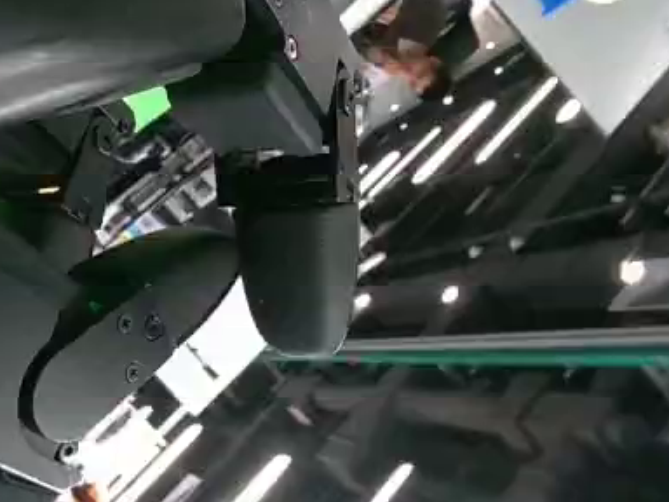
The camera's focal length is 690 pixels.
### Distance from camera to the surface at x=363, y=352: does it exceed 11 ft? (Y/N)
Y

### Out of the surface at x=502, y=264 and the surface at x=619, y=450, which one is the farther away?
Probably the surface at x=502, y=264.

### What depth would a depth sensor at the camera report for the surface at x=581, y=143? Answer in feet.
The surface at x=581, y=143 sits about 18 ft away.

### What's the camera depth reading for the surface at x=546, y=91? Answer in feet.
I'd say 19 ft.

### the depth at the surface at x=450, y=373? Answer in feet.
Roughly 14 ft from the viewpoint.

### Could you estimate how far the surface at x=584, y=286 is from the camera? Answer in feet.
It's about 14 ft away.

